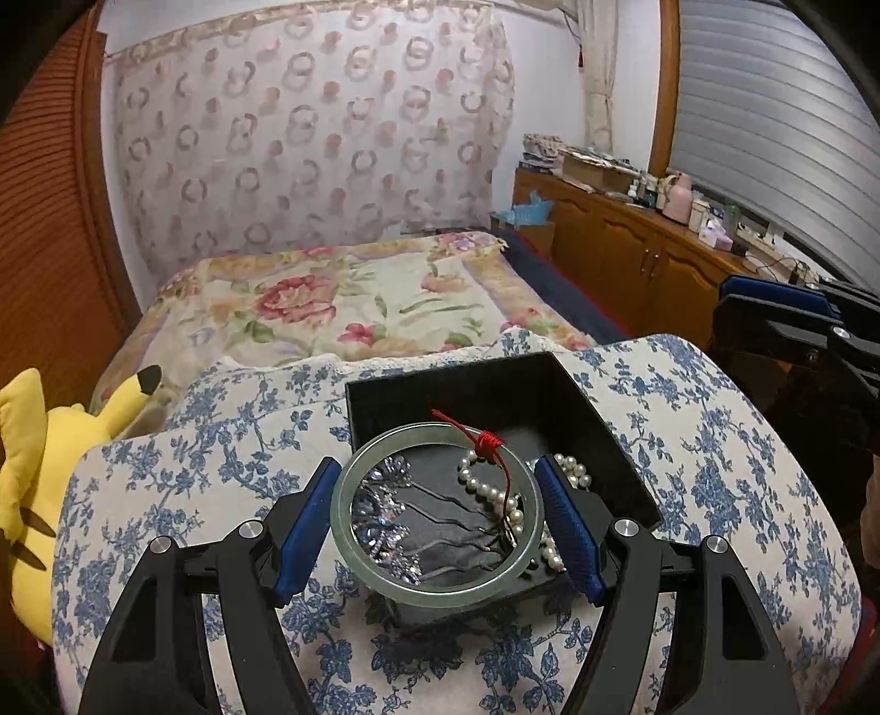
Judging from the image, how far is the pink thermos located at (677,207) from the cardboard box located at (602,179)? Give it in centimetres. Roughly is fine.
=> 39 centimeters.
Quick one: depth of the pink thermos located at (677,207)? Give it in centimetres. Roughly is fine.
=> 111 centimeters.
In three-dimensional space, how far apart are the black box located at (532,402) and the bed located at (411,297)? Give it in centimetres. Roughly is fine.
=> 76 centimeters.
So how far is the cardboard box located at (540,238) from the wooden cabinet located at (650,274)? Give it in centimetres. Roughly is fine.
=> 66 centimeters.
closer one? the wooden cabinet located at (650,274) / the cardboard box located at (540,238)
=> The wooden cabinet.
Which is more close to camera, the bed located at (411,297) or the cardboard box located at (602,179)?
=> The bed.
